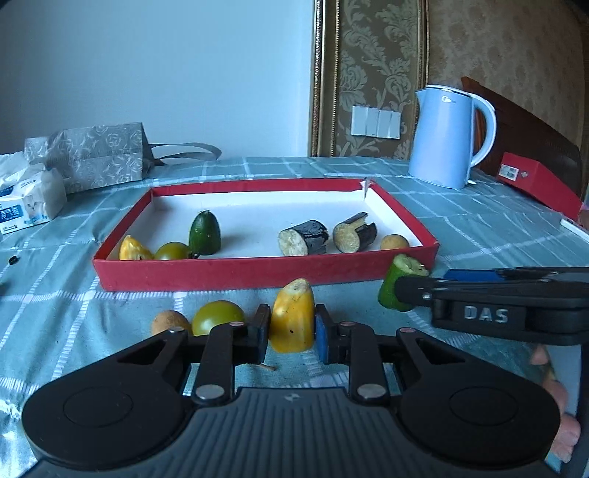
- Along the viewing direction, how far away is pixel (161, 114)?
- about 65.6 cm
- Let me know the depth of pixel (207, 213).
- about 25.1 cm
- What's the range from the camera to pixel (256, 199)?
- about 37.1 cm
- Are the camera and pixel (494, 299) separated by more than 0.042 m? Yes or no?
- yes
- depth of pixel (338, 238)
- about 27.5 cm
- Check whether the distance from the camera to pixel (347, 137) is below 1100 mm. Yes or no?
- yes
